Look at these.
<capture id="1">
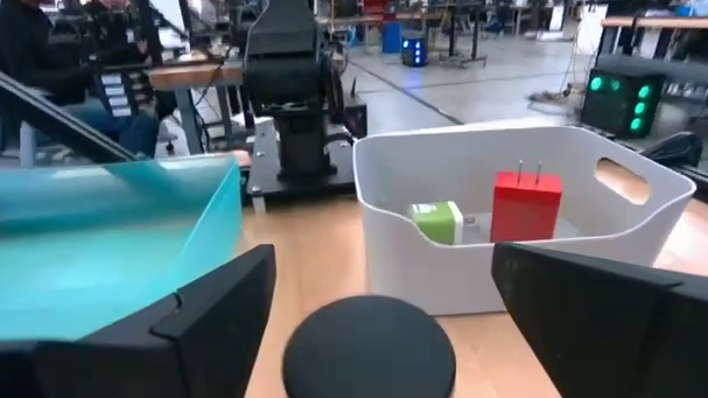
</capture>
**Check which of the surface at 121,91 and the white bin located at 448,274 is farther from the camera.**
The surface at 121,91

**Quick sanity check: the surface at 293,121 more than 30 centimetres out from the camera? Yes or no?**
Yes

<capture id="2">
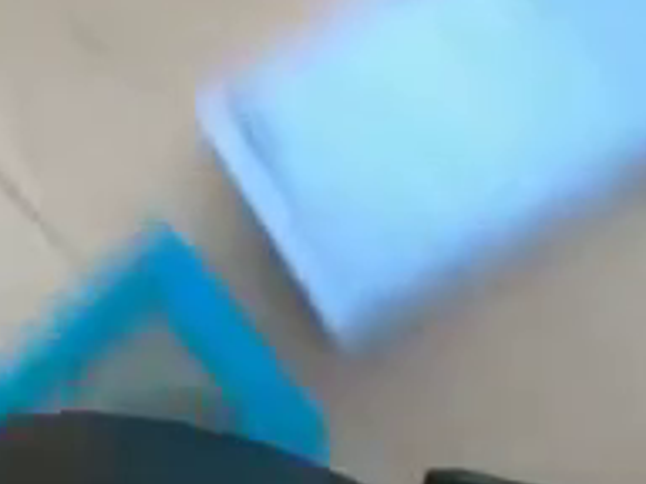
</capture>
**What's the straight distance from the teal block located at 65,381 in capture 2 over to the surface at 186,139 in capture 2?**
3.9 centimetres

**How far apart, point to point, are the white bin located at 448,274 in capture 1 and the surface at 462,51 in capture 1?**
570.0 centimetres

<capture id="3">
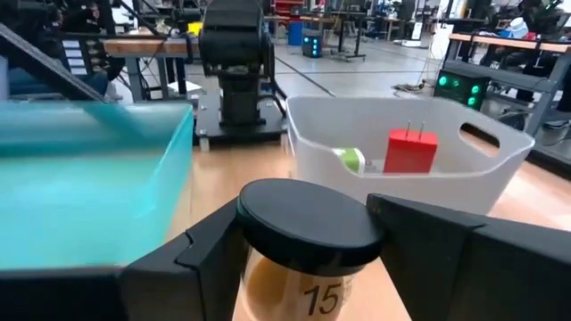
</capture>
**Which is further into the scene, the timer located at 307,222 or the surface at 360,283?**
The surface at 360,283

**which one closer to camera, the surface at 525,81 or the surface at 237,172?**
The surface at 237,172

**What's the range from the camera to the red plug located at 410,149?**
29.2 centimetres

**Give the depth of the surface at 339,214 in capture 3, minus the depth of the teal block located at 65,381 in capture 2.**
-5.2 centimetres

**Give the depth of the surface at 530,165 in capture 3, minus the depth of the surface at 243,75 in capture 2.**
23.3 centimetres

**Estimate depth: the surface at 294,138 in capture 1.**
38.9 centimetres

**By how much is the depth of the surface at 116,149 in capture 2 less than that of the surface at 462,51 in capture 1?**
515.2 centimetres

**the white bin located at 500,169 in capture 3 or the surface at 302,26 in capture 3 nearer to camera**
The white bin located at 500,169 in capture 3

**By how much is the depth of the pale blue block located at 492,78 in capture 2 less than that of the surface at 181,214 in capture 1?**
23.7 centimetres

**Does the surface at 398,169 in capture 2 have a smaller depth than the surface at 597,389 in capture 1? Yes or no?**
No

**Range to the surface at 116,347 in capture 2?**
14.2 centimetres

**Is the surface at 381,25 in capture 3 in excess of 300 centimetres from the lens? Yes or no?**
Yes

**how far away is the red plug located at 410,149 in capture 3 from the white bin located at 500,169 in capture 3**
7.9 centimetres

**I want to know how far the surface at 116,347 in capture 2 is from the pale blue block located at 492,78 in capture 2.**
5.8 centimetres

